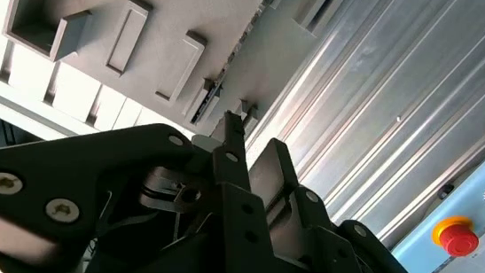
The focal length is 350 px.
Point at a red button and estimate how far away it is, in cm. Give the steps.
Pixel: (458, 239)
Opposite edges: (446, 228), (470, 253)
Span in pixels = sqrt((470 - 446)^2 + (253 - 228)^2) = 35 px
True span: about 3.0 cm
Depth = focal length * true span / span in pixels = 350 * 3.0 / 35 = 30.0 cm
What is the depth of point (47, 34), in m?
0.265
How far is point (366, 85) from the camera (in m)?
0.294
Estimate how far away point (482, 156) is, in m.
0.323
